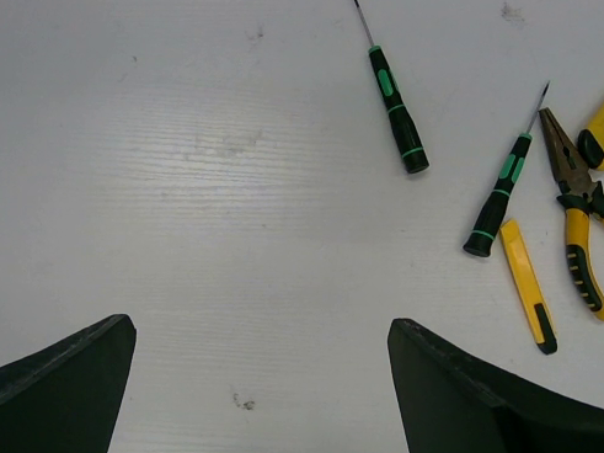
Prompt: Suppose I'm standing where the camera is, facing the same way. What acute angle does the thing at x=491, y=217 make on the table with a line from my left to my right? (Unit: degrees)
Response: 62

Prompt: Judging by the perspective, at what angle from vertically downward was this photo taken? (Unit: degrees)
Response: 9

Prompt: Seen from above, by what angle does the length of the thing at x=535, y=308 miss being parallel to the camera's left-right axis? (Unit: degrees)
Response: 71

